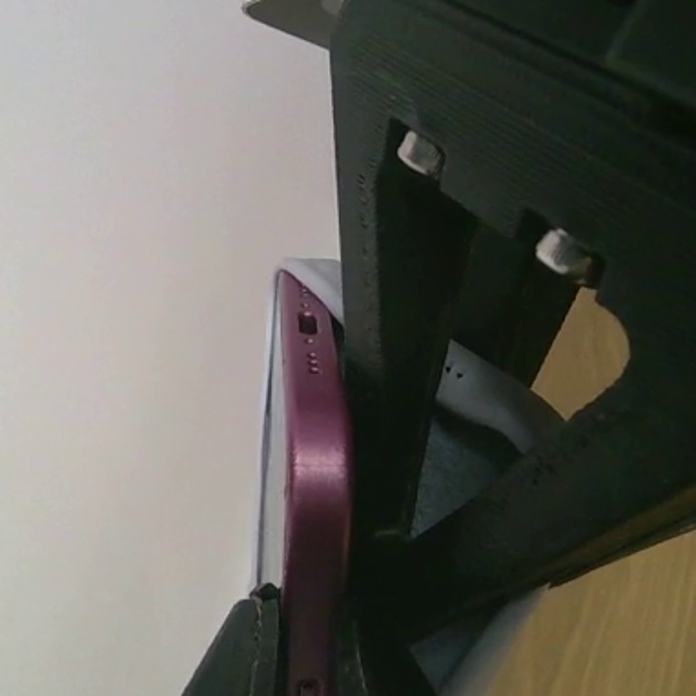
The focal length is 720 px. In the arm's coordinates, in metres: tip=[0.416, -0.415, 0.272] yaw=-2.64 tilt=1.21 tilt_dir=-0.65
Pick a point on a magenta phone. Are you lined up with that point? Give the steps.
Magenta phone: at (303, 536)
Spot straight below the gripper: (312, 644)
Gap right in the picture ~ 0.013 m
Gap up in the picture ~ 0.008 m
Picture right, in the arm's axes = (cos(yaw), sin(yaw)) = (cos(-2.64), sin(-2.64)) = (-0.877, -0.481)
Picture up, in the arm's axes = (-sin(yaw), cos(yaw)) = (0.481, -0.877)
Move = gap right * picture right + gap up * picture up = 0.013 * (-0.877, -0.481) + 0.008 * (0.481, -0.877) = (-0.008, -0.013) m
Goal = tip + move = (0.416, -0.415) + (-0.008, -0.013) = (0.408, -0.428) m
Distance to move = sqrt((-0.008)**2 + (-0.013)**2) = 0.015 m
Lined up (within 0.02 m)? 0.015 < 0.02, so yes
